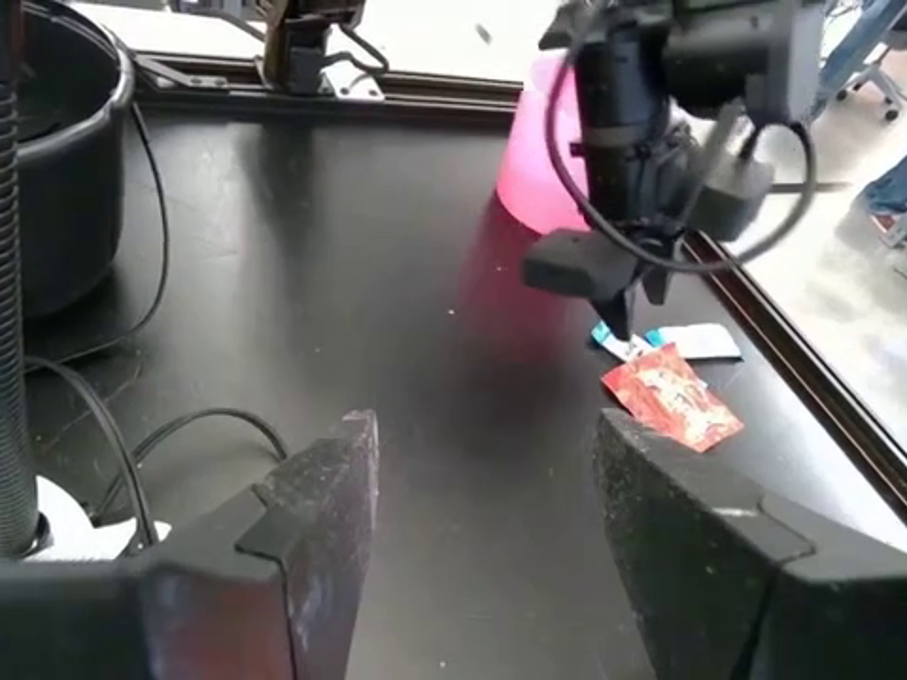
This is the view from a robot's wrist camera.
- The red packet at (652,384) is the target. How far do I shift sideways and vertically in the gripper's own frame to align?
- right: 6.2 inches / down: 5.6 inches
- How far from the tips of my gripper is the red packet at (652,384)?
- approximately 15.3 inches
